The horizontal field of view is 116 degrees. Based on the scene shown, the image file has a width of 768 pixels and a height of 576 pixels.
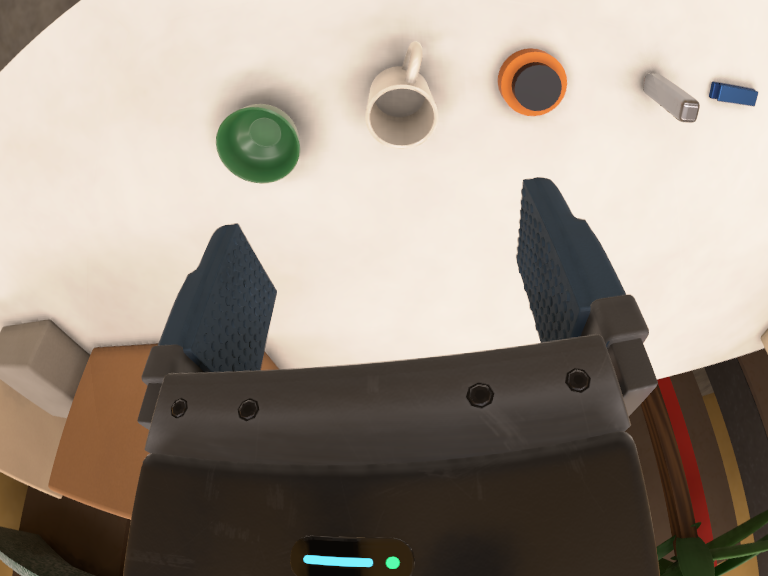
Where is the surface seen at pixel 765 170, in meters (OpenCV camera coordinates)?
(0.677, -0.208, 0.401)

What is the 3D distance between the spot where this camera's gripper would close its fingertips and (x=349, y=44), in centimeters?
32.3

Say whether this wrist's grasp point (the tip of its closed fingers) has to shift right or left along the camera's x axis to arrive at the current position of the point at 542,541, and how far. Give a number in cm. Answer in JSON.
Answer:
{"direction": "right", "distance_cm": 2.3}

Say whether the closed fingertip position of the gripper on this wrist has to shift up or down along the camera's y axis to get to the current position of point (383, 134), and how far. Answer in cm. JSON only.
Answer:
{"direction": "up", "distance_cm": 14.0}

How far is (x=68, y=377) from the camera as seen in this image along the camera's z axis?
30.10 inches

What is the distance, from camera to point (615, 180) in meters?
0.462

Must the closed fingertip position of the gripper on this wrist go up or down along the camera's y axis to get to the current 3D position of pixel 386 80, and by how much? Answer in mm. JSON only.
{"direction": "up", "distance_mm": 185}

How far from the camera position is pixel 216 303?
0.342 feet

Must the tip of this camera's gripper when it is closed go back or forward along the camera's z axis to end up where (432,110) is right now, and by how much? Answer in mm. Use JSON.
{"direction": "forward", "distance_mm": 211}

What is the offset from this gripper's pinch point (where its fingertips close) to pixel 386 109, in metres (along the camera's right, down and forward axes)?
(0.003, -0.186, 0.267)

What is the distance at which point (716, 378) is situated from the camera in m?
2.283

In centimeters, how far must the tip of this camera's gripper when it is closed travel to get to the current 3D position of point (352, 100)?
33.1

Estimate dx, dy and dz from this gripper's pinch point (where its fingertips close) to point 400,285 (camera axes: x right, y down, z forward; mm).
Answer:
(28, 12, 507)

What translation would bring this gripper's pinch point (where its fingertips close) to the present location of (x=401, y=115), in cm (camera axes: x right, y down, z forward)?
(2.0, -18.1, 27.2)

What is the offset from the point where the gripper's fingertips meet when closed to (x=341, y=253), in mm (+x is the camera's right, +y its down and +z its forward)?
(-66, -37, 450)

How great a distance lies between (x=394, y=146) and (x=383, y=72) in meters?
0.087

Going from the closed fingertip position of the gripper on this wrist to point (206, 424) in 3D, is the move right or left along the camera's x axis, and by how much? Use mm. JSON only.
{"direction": "left", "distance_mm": 35}

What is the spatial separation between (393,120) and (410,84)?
0.278 ft

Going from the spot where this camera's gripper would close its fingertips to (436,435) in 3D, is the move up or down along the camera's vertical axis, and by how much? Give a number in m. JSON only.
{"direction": "down", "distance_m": 0.041}

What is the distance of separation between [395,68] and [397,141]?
83 millimetres
